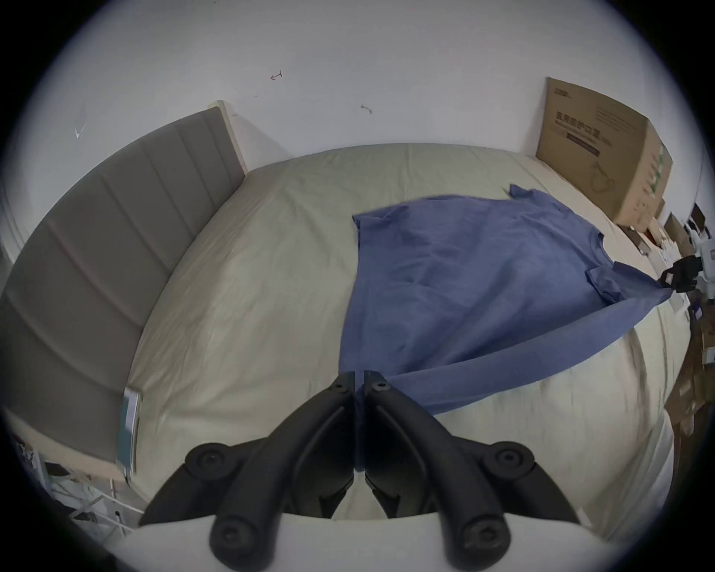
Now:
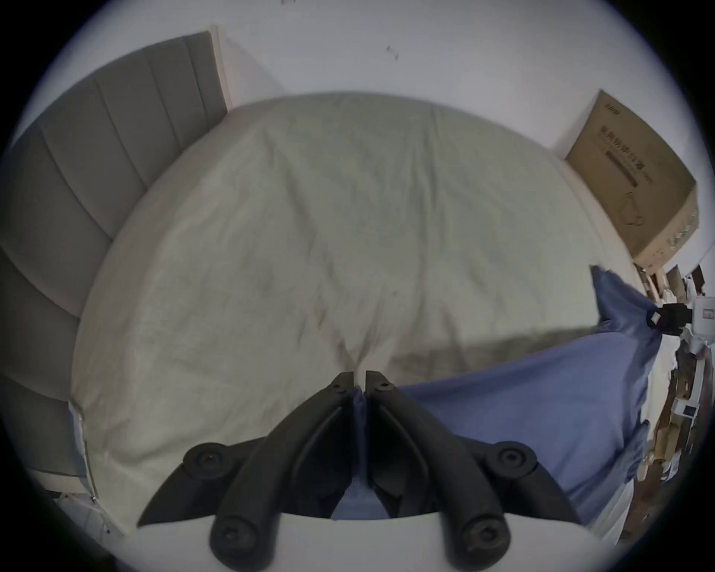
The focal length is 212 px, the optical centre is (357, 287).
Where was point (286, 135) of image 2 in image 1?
[300, 192]
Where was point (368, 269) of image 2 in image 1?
[365, 265]
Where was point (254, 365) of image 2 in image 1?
[301, 323]
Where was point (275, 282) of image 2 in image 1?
[310, 279]
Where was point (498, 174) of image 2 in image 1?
[458, 190]
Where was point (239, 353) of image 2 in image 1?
[291, 319]
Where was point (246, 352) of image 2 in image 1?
[296, 317]
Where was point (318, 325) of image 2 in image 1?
[338, 296]
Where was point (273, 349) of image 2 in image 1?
[313, 313]
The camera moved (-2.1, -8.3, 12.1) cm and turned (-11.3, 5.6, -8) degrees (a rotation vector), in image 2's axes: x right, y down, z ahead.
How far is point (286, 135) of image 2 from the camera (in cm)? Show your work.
In image 1: (300, 192)
Lens distortion: too large to triangulate
Depth by eye ≈ 32.9 cm
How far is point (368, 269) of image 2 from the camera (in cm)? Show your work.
In image 1: (365, 265)
Lens distortion: small
With the camera's turn undone = (365, 265) rotated by (11.3, -5.6, 8) degrees = (350, 221)
Shift in y = 221 − 269 = -48 px
Pixels from centre = 221 − 287 = -66 px
Depth = (focal length × move down − pixels from centre × move ahead) ÷ shift = (212 × (-8.3) − (-66) × 12.1) ÷ (-48) = (-1759.6 − (-798.6)) ÷ (-48) = -961 ÷ (-48) = 20.0 cm
